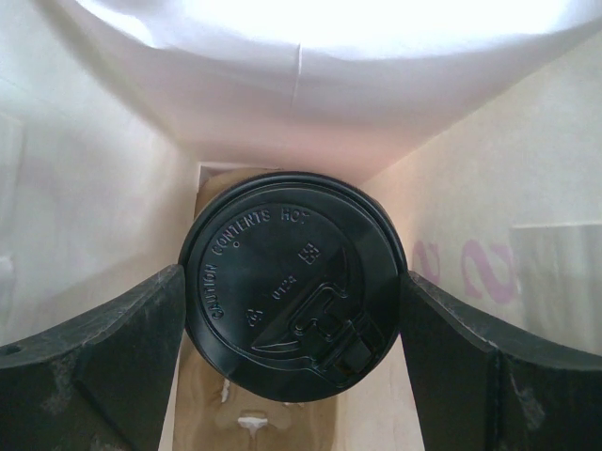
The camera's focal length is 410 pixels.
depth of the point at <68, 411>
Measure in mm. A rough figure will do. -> around 70 millimeters
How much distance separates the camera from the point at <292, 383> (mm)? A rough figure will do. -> around 144 millimeters
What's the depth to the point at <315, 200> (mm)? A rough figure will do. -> around 140 millimeters
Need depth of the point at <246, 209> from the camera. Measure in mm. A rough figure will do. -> around 140 millimeters
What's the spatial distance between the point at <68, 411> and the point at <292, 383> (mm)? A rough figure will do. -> around 86 millimeters
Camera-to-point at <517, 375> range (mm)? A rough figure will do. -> around 67 millimeters
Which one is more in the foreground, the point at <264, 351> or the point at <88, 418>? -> the point at <88, 418>
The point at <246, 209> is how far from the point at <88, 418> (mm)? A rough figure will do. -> around 79 millimeters
